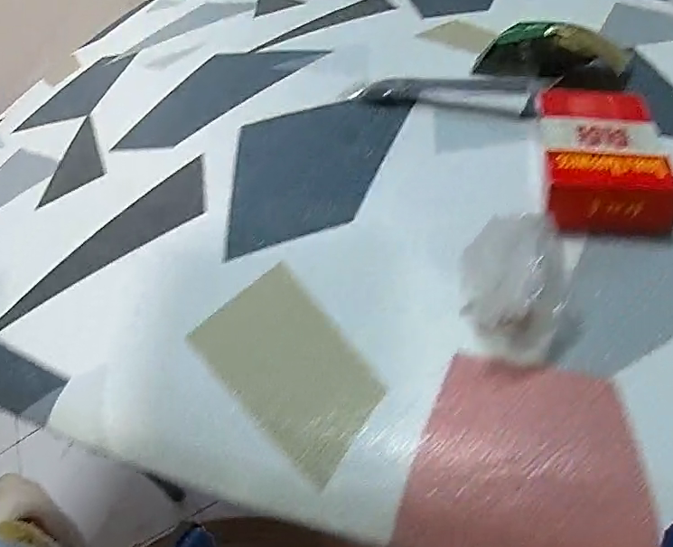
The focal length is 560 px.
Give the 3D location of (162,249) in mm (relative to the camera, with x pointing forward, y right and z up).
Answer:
(266, -86, 14)

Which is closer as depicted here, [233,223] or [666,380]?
[666,380]

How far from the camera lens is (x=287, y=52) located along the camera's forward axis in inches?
16.64

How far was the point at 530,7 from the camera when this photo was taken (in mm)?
433

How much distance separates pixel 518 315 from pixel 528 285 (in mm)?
11

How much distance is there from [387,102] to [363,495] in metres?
0.239

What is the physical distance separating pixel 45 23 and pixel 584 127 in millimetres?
1168

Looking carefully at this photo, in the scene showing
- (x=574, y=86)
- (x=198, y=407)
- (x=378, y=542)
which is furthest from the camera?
(x=574, y=86)

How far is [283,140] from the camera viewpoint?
316mm

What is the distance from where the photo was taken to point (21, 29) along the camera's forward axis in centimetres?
96.8

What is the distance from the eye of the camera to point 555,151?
0.723 ft

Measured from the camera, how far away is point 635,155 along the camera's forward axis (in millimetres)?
210

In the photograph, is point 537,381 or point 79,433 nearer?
point 537,381

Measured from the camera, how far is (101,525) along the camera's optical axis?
709 millimetres

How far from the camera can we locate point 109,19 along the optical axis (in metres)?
1.054

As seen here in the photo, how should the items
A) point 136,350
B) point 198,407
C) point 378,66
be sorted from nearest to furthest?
point 198,407
point 136,350
point 378,66

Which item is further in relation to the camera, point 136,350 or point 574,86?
point 574,86

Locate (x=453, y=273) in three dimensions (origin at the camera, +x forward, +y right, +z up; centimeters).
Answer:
(21.4, 4.5, 0.0)

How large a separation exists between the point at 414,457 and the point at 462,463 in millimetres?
15

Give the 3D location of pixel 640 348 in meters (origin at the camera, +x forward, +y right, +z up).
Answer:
(0.170, 0.104, -0.023)

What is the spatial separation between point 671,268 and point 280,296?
0.158 meters

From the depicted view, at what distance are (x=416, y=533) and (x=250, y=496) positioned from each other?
0.057 m

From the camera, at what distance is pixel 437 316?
19.9 centimetres
